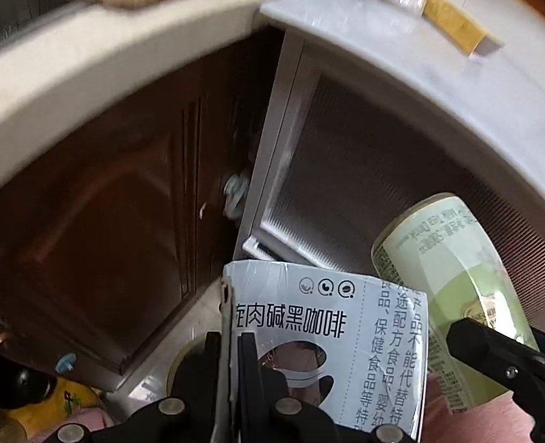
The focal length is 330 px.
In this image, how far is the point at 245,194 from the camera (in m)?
0.49

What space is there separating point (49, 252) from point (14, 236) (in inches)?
1.83

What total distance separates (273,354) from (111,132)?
7.26 inches

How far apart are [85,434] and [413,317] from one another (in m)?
0.14

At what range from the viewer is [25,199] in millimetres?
171

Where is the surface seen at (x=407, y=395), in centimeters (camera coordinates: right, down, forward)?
(6.5, 7.8, 12.8)

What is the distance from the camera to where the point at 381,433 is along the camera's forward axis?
0.214 feet

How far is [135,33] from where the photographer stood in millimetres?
169

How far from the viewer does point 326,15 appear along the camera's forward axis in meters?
0.26

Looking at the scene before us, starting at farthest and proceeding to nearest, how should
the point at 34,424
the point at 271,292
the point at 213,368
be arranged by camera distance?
the point at 34,424, the point at 271,292, the point at 213,368

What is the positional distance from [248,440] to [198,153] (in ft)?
1.02

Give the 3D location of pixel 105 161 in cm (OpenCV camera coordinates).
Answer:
(-12.5, -4.8, 22.4)

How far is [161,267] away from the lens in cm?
44.5

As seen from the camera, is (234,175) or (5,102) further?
(234,175)

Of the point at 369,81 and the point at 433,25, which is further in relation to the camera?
the point at 433,25

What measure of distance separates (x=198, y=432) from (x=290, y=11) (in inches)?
11.55

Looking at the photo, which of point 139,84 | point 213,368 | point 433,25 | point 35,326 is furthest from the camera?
point 433,25

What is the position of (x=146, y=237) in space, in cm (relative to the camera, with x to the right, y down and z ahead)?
(-14.2, 1.7, 35.4)

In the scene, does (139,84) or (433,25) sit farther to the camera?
(433,25)

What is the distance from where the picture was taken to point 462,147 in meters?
0.23

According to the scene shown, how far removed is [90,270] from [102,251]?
0.02 metres

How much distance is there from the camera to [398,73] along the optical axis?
0.718ft

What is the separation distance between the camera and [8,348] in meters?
0.22
